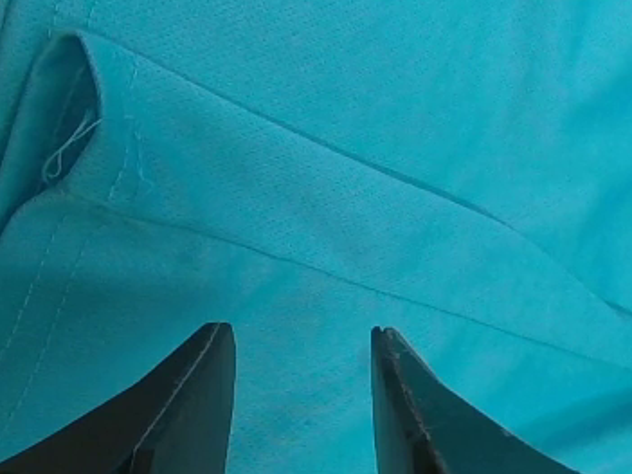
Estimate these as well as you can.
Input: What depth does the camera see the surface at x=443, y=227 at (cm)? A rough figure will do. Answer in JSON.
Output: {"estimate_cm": 23}
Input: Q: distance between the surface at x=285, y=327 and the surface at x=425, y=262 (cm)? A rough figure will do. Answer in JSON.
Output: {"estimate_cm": 5}
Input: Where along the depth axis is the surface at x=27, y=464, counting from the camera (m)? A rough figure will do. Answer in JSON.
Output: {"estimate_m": 0.08}
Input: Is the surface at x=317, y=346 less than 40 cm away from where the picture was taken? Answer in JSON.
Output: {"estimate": true}
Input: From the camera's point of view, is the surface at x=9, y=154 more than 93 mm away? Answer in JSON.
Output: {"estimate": true}
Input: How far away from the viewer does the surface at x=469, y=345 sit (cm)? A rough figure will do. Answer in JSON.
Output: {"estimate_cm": 25}
